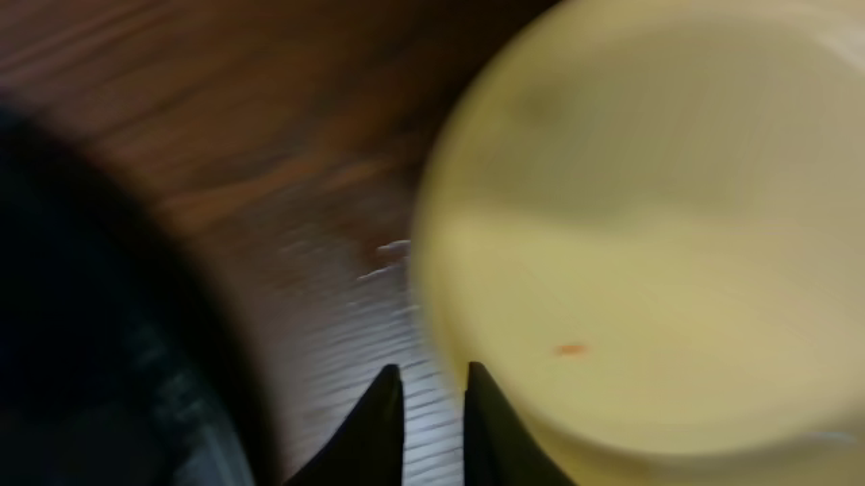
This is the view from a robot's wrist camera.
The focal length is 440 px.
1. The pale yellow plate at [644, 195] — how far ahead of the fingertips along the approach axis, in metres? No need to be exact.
0.07m along the approach axis.
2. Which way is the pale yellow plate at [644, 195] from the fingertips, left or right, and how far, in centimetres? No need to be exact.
About 7cm to the right.
